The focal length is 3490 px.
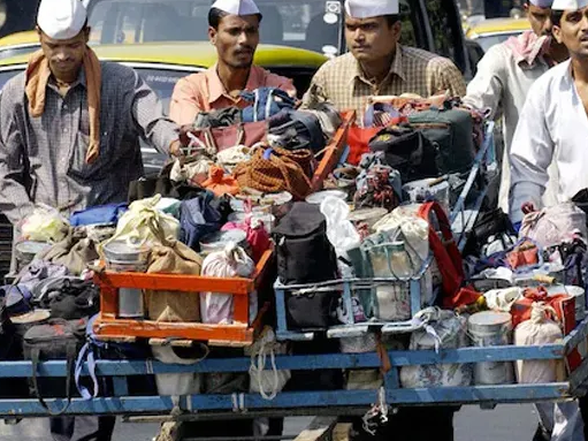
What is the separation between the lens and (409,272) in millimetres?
10929

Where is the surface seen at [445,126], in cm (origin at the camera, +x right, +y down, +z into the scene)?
(57, -35, 1307)

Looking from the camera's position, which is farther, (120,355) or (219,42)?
(219,42)

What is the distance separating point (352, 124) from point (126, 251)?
8.97 ft

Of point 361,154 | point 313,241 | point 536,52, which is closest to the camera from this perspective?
point 313,241

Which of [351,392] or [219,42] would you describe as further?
[219,42]

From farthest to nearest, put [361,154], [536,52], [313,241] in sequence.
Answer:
[536,52]
[361,154]
[313,241]

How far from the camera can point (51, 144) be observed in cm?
1444

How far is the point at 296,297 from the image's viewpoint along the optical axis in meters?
10.9

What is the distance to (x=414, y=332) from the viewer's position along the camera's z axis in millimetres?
10942

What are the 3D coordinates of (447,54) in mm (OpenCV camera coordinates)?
(1141, -1235, 25971)

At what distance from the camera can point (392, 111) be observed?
13884mm

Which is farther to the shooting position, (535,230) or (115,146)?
(115,146)

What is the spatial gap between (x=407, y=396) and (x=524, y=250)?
1.21 metres

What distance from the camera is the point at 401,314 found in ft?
35.9

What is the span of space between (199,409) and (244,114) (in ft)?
7.75

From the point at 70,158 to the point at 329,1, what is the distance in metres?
9.67

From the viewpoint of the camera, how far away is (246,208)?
11864 mm

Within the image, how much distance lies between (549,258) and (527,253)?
0.47 ft

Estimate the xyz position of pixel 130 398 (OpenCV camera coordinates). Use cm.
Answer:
(-53, 58, 1129)

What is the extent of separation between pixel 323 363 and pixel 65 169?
11.6 ft

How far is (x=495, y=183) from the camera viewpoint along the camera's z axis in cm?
1594

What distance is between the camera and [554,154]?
13.5 m
